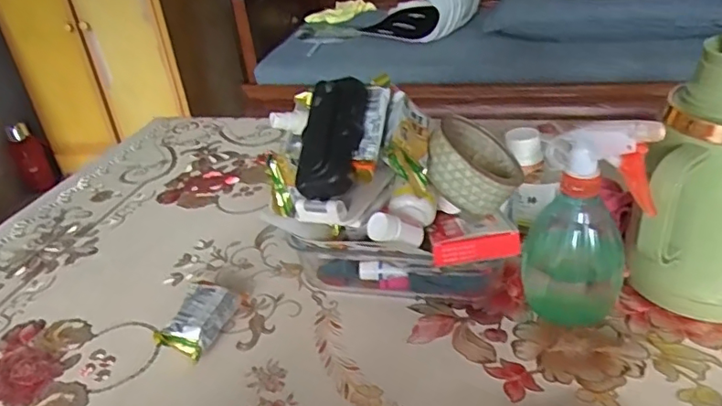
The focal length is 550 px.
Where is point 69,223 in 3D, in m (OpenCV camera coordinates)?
(-0.383, 0.027, 0.726)

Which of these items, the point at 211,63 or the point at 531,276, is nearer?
the point at 531,276

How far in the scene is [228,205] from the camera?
0.731 m

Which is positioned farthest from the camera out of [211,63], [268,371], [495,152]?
[211,63]

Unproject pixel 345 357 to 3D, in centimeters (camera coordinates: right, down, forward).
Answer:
(-1.3, 13.4, 47.9)

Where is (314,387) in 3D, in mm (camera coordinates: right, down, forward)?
(-38, 152, 457)

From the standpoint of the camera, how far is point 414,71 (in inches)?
57.00

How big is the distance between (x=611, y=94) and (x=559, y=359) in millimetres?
1002

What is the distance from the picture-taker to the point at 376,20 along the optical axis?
1.741 metres

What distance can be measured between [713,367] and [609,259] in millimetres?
110

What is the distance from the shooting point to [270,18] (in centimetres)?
164.4

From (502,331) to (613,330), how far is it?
0.092 m

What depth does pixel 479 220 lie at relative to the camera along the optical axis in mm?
478

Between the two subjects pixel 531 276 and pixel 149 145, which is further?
pixel 149 145

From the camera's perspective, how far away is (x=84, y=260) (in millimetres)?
645

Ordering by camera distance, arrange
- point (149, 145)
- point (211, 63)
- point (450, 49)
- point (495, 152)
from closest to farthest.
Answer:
point (495, 152), point (149, 145), point (450, 49), point (211, 63)

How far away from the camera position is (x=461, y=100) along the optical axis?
1402mm

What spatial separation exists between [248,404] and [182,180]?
432 millimetres

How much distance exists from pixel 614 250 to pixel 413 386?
0.198m

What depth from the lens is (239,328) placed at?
522 mm

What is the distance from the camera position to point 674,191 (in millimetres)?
406

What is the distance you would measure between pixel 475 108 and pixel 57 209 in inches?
38.72
